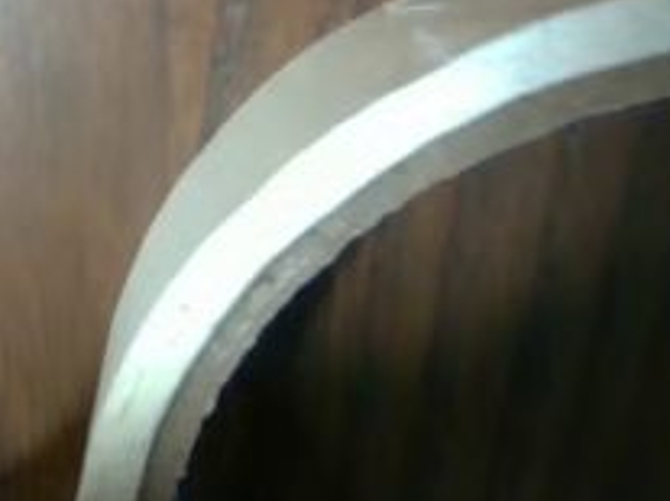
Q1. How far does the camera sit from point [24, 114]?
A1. 0.086 m

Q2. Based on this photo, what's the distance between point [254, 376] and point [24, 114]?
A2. 0.032 m

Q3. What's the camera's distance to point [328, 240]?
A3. 0.067 m

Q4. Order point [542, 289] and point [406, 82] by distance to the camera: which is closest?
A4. point [406, 82]

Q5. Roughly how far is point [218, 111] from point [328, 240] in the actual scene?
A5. 0.025 m

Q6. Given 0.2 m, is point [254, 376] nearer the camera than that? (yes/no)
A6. yes

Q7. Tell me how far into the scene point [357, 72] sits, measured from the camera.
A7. 0.073 m

